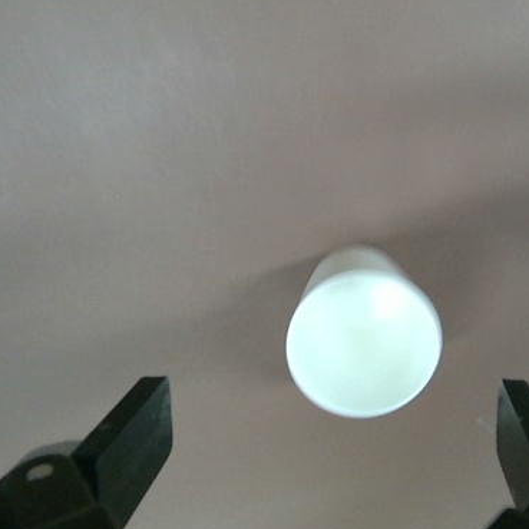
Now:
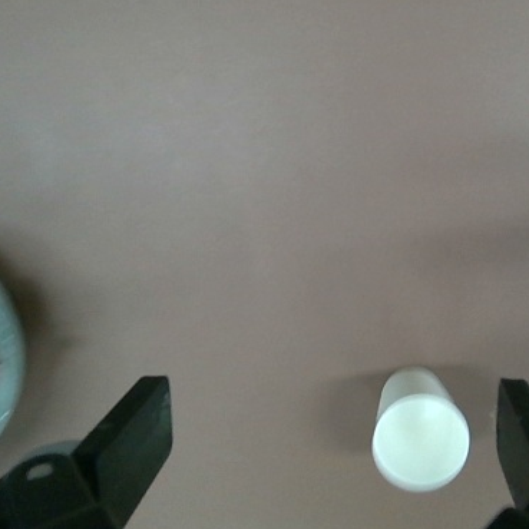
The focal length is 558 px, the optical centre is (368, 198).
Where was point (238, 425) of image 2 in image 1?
[109, 370]
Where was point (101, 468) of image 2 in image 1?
on the gripper
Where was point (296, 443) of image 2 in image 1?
[199, 383]
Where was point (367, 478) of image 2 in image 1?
[311, 413]
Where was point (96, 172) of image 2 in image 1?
out of view
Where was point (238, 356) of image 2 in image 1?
[86, 270]
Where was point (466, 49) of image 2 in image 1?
out of view
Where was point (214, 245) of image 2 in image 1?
[9, 104]
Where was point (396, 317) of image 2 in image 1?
[312, 175]
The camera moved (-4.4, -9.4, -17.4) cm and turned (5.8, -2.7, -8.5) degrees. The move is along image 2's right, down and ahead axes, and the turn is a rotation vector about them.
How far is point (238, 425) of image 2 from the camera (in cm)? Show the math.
Same point in image 1: (109, 370)
Lens distortion: small
Corrected for the turn = (109, 370) rotated by (-5.8, 2.7, 8.5) degrees = (105, 390)
Parallax in x = 105 - 238 = -133 px
Pixels from centre = 105 - 368 = -263 px
Depth = (focal length * move right - pixels from centre * move ahead) / parallax = (558 * (-4.4) - (-263) * (-17.4)) / (-133) = (-2455.2 - 4576.2) / (-133) = -7031.4 / (-133) = 52.9 cm
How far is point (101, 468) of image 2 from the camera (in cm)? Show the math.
Same point in image 1: it moves with the camera, so can't triangulate
Depth by eye: about 11.5 cm
